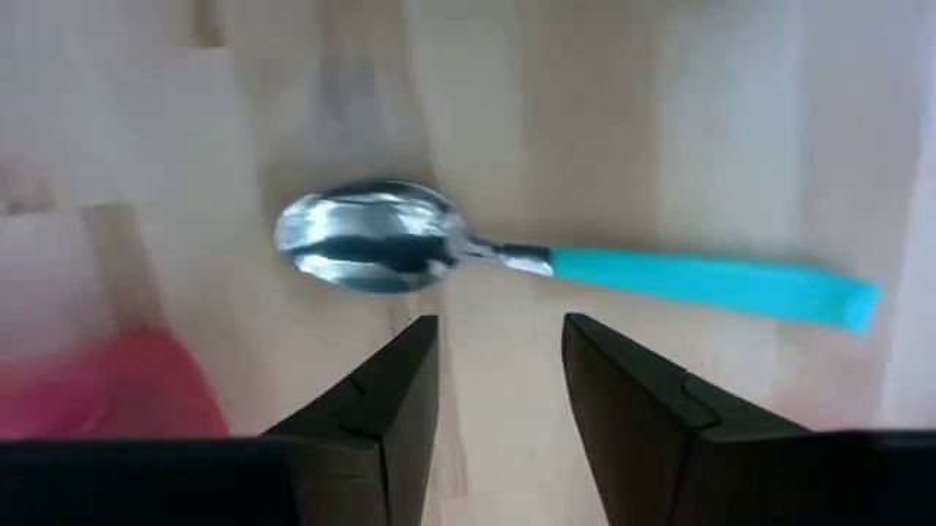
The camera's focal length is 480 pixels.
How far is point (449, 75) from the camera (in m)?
0.150
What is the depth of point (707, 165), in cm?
15.8
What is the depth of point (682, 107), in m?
0.153
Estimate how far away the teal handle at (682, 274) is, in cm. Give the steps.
Physical span ≈ 11.3 cm
Edge pixels: (551, 253), (873, 307)
Apparent span = √((873 - 551)² + (307 - 253)²) = 326 px
Distance = focal length × physical span / apparent span = 480 × 11.3 / 326 = 16.6 cm
